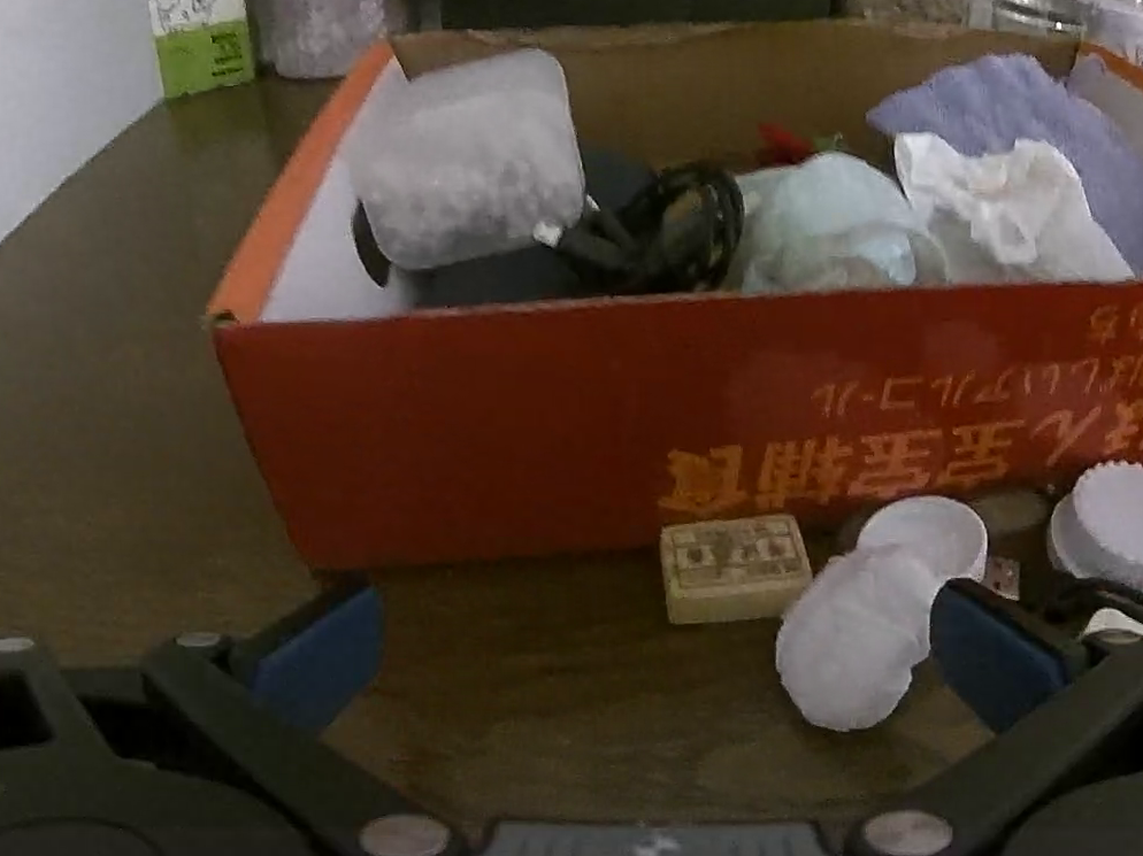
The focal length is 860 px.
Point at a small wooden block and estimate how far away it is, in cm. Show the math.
Position in the image: (736, 567)
Endpoints: (663, 577), (810, 563)
Span in the image = sqrt((810 - 663)**2 + (577 - 563)**2) = 148 px
True span ~ 3.3 cm
Depth = focal length * true span / span in the image = 860 * 3.3 / 148 = 19.2 cm
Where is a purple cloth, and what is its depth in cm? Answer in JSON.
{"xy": [1099, 157], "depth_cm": 27.7}
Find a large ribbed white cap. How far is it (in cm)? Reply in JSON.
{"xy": [1127, 526], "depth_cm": 18.4}
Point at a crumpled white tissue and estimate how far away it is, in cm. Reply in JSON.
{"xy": [851, 647], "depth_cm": 15.6}
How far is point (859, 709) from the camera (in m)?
0.155
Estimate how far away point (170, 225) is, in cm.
36.1
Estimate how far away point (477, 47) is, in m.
0.339
